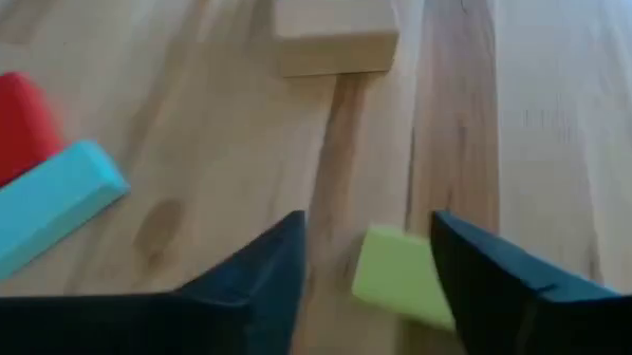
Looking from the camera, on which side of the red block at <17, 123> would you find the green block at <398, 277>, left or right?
right
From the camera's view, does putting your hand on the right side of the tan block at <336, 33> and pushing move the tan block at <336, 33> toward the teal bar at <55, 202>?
yes
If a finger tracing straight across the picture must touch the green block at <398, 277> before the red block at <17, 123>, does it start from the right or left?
right
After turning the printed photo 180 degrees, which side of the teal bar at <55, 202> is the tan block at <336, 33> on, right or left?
left
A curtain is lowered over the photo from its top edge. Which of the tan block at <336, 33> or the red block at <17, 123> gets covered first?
the tan block
